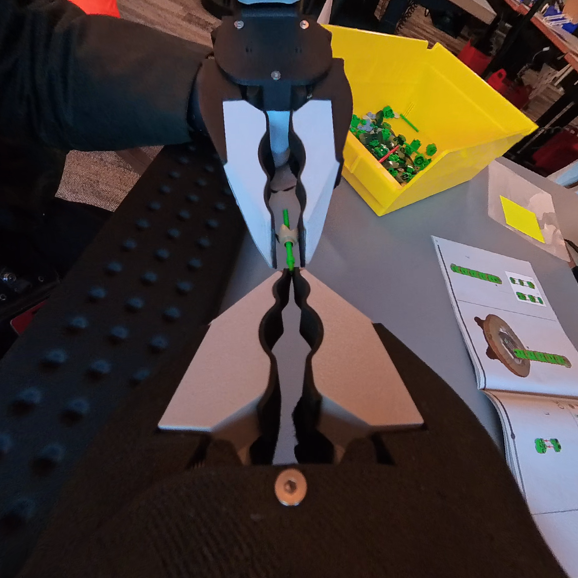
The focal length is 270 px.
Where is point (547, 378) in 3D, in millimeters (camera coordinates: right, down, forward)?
(278, 97, 283)

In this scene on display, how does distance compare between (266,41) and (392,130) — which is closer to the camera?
(266,41)

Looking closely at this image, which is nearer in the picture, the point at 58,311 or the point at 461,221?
the point at 58,311

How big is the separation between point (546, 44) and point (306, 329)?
3.654m

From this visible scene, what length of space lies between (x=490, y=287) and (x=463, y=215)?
0.424ft

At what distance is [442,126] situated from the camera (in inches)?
18.82

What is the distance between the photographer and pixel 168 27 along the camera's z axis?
1.810 m

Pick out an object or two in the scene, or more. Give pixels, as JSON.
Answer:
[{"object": "yellow bin", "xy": [463, 139]}]

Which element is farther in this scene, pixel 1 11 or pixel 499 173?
pixel 499 173

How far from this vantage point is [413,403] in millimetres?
67

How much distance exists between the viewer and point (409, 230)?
351 mm

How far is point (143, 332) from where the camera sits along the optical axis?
17.4 cm

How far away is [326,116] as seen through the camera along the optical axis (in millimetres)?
168

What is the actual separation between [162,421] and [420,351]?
25.1cm

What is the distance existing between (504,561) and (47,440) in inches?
7.17

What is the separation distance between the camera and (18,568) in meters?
0.113

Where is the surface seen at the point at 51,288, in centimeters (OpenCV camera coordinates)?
(-24.8, 0.0, 29.4)

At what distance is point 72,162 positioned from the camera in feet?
3.641
